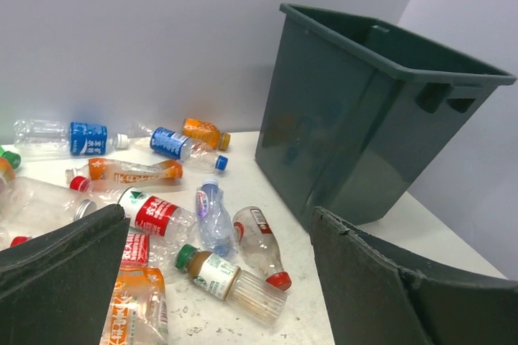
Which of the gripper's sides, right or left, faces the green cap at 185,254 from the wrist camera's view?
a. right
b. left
b. left
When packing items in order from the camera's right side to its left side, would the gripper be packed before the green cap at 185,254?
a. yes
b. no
a. yes
